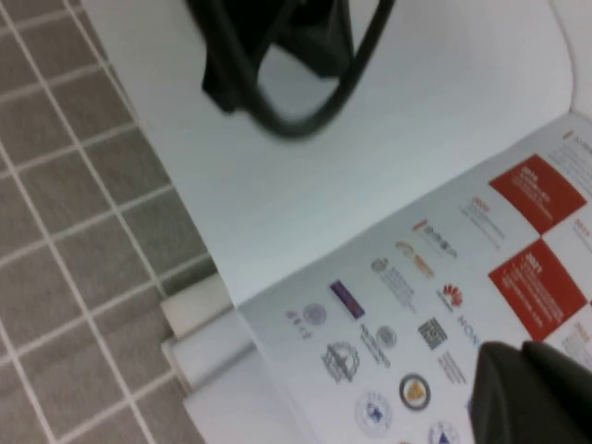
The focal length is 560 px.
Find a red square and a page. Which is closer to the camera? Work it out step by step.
Red square: pixel (533, 281), depth ≈ 34.8 cm
Page: pixel (371, 337), depth ≈ 30.1 cm
Depths: 30.1 < 34.8
Closer to the camera: page
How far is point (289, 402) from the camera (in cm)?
28.2
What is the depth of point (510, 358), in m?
0.106
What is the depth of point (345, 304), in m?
0.307
